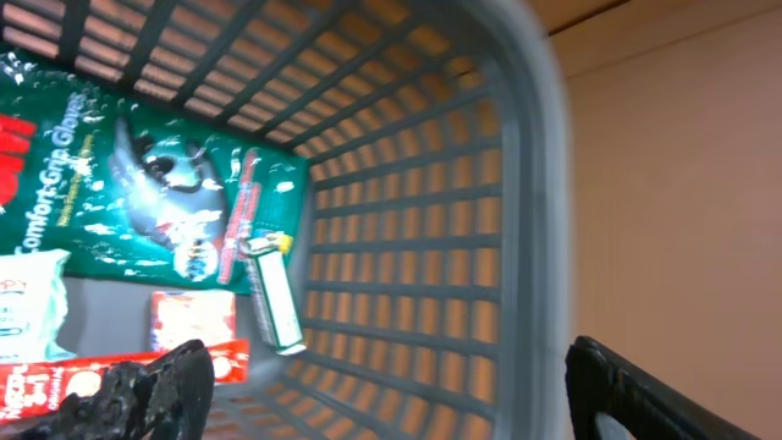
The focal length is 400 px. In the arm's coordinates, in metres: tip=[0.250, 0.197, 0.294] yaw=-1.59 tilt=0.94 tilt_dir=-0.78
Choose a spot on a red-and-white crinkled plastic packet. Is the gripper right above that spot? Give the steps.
Red-and-white crinkled plastic packet: at (37, 384)
Going straight down, the gripper lands at: (136, 307)
Offset right in the image ≈ -0.051 m
Offset up in the image ≈ -0.042 m
Image right, in the arm's axes = (cos(yaw), sin(yaw)) = (cos(-1.59), sin(-1.59)) = (-0.019, -1.000)
Image up, in the arm's axes = (-sin(yaw), cos(yaw)) = (1.000, -0.019)
Move = offset right · image right + offset up · image up = -0.051 · (-0.019, -1.000) + (-0.042) · (1.000, -0.019) = (-0.041, 0.052) m
Goal = tip + move = (0.250, 0.197) + (-0.041, 0.052) = (0.209, 0.249) m
Length of the move = √((-0.041)² + 0.052²) = 0.066 m
Lined up (within 0.02 m)? 0.066 ≥ 0.02, so no
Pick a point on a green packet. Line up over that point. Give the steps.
Green packet: at (137, 190)
Going straight down, the gripper lands at: (136, 307)
Offset right in the image ≈ -0.011 m
Offset up in the image ≈ 0.086 m
Image right, in the arm's axes = (cos(yaw), sin(yaw)) = (cos(-1.59), sin(-1.59)) = (-0.019, -1.000)
Image up, in the arm's axes = (-sin(yaw), cos(yaw)) = (1.000, -0.019)
Move = offset right · image right + offset up · image up = -0.011 · (-0.019, -1.000) + 0.086 · (1.000, -0.019) = (0.086, 0.009) m
Goal = tip + move = (0.250, 0.197) + (0.086, 0.009) = (0.336, 0.206) m
Length of the move = √(0.086² + 0.009²) = 0.086 m
Already lined up (within 0.02 m)? 0.086 ≥ 0.02, so no
